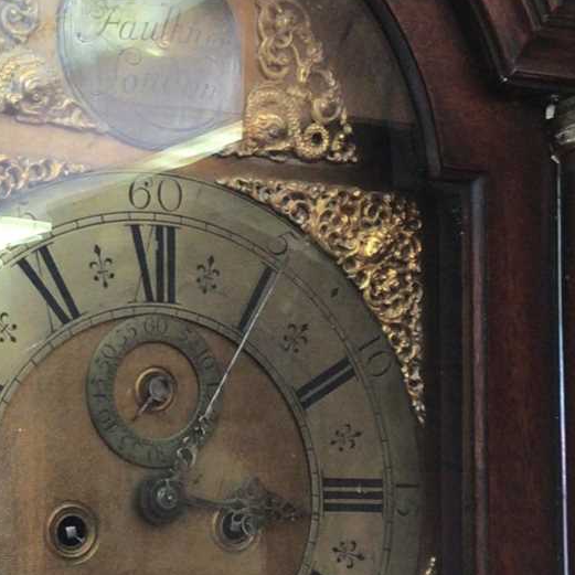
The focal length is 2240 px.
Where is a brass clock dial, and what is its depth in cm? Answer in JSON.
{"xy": [129, 507], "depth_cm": 94.9}
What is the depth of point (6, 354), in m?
0.93
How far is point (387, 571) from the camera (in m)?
1.00
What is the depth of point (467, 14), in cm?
101.4
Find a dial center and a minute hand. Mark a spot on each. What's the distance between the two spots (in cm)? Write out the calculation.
Dial center: pixel (114, 539), depth ~ 94.4 cm
Minute hand: pixel (209, 410), depth ~ 96.8 cm
Difference across the image ~ 6.8 cm
Depth difference = 96.8 - 94.4 = 2.4 cm
Straight-line distance = sqrt(difference across the image**2 + depth difference**2) = sqrt(6.8**2 + 2.4**2) = 7.2 cm
